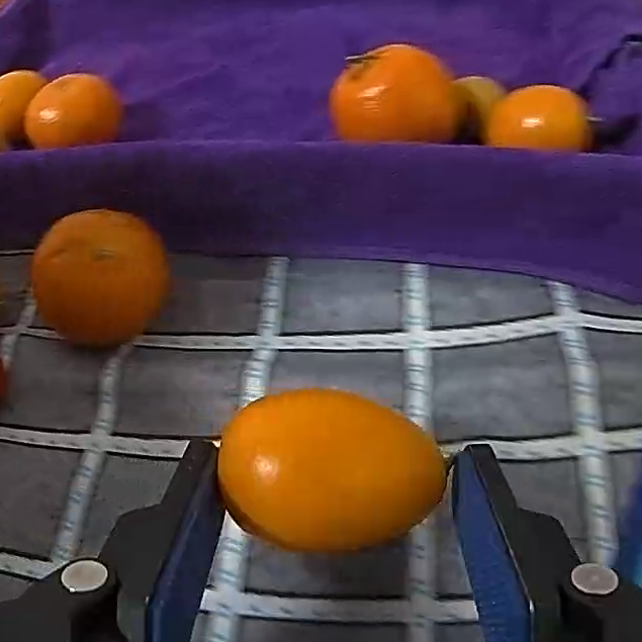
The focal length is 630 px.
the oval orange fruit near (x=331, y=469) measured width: 4.2 cm
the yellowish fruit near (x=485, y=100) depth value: 21.0 cm
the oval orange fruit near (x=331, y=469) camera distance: 10.3 cm
